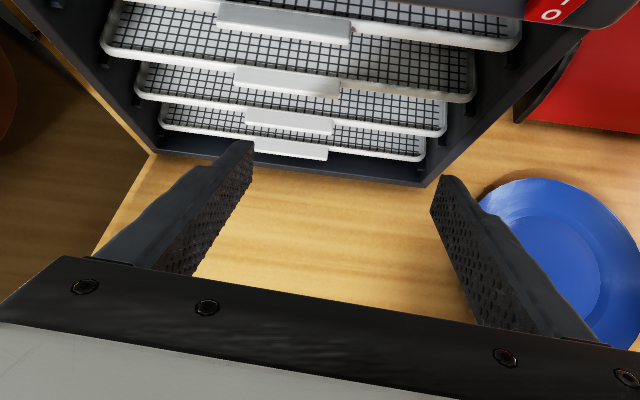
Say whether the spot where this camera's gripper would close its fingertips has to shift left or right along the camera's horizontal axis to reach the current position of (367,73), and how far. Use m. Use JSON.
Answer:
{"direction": "right", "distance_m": 0.024}

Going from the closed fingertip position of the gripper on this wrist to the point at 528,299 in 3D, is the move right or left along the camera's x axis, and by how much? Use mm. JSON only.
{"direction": "right", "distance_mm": 48}

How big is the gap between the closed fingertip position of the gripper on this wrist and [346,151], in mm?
193

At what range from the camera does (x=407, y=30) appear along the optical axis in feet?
0.73

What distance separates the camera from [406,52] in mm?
297

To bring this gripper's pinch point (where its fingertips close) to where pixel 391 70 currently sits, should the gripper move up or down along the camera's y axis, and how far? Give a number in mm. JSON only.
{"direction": "up", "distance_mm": 90}

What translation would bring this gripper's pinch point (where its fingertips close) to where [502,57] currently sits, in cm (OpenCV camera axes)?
(10.4, -7.9, 3.1)

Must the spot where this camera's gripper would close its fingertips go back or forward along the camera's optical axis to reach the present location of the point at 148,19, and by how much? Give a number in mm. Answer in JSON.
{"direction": "forward", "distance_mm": 85}

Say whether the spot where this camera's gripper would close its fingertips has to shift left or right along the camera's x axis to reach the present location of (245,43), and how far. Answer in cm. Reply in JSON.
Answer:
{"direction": "left", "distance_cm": 7.2}

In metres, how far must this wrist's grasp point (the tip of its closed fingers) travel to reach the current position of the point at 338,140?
0.20

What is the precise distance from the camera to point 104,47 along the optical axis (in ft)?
0.90

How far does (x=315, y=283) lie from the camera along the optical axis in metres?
0.40

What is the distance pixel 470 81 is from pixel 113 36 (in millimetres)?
280

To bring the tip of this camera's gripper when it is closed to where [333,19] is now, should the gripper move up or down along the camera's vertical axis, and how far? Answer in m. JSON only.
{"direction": "up", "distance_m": 0.095}

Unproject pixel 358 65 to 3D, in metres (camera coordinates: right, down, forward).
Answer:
(0.030, -0.106, 0.291)

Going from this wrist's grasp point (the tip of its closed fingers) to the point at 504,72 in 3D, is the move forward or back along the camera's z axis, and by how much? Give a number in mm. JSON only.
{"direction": "forward", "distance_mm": 43}

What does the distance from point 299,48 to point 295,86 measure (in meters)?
0.04

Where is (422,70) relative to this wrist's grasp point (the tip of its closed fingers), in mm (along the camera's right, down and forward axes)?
(68, -90, 85)

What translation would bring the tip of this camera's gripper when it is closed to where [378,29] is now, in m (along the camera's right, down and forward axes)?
(0.022, -0.091, 0.016)

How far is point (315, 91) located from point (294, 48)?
0.05 m
